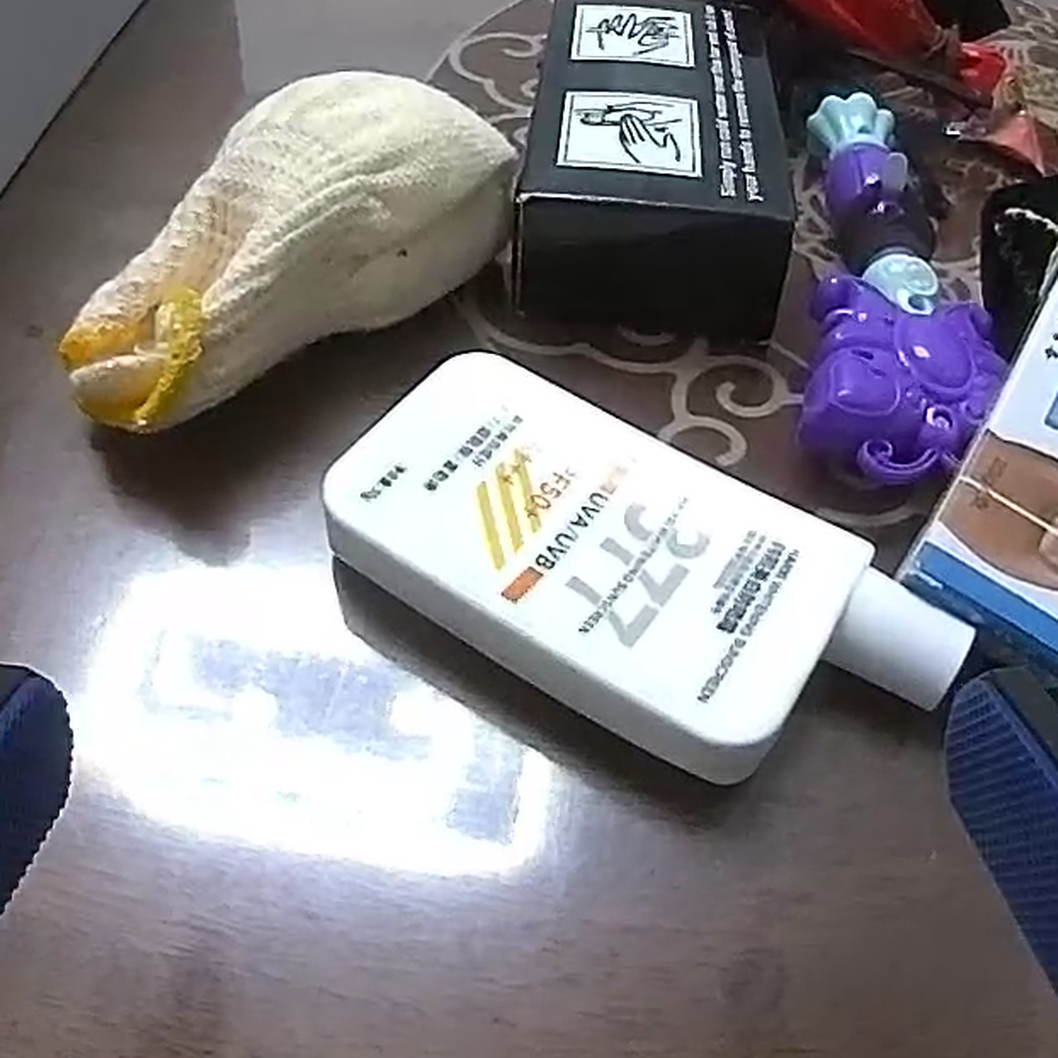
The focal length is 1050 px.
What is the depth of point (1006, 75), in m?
0.287
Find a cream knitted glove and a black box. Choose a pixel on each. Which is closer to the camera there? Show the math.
Cream knitted glove: at (308, 237), depth ≈ 19.5 cm
Black box: at (657, 160), depth ≈ 22.0 cm
Compare the depths: 19.5 < 22.0
Answer: cream knitted glove
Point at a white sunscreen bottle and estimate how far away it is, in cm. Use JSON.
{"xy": [614, 560], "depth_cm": 16.9}
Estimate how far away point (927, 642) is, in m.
0.156
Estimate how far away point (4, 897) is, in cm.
9.0
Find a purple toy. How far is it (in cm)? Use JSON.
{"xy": [887, 322], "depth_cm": 20.8}
